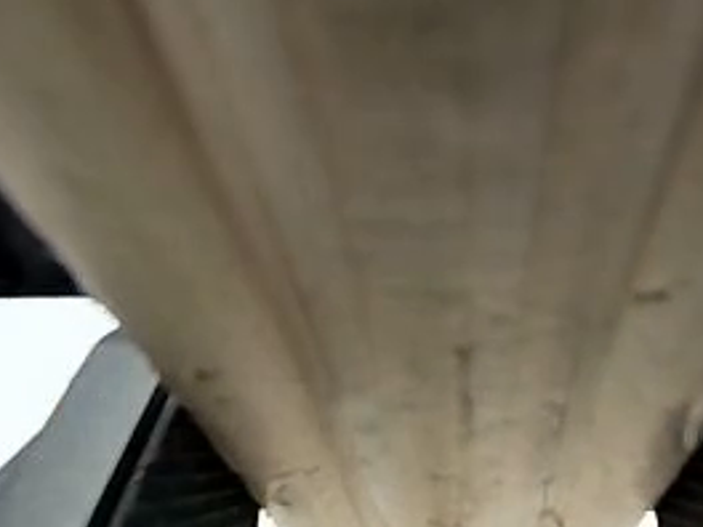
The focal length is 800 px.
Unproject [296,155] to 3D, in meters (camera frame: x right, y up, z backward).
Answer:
(-0.003, 0.006, -0.046)

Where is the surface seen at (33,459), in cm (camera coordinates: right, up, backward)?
(-2.4, -1.5, -6.6)

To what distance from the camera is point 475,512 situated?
7.7 cm

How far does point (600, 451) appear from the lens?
0.07 m

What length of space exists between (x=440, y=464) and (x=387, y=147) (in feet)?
0.11

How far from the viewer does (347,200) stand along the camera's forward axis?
4.8cm

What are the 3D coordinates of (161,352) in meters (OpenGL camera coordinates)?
(-0.014, -0.007, -0.062)

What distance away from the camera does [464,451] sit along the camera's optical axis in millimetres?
68

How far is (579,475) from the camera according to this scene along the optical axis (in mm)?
71

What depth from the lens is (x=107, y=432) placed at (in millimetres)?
67

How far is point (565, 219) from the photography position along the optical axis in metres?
0.05

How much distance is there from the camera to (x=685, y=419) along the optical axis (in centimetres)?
6.5

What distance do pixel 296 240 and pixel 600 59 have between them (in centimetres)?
2.2

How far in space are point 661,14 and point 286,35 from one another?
1.9cm

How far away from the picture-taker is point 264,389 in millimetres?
64
